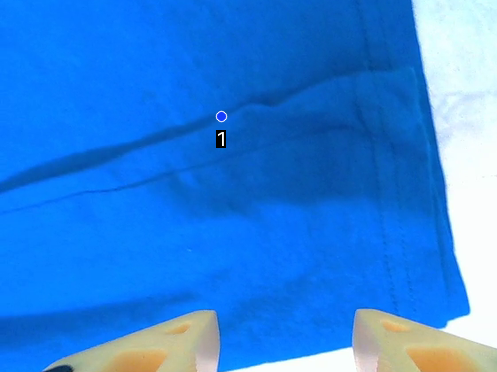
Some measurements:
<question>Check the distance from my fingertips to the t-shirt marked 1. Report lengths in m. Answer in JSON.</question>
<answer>{"estimate_m": 0.076}</answer>
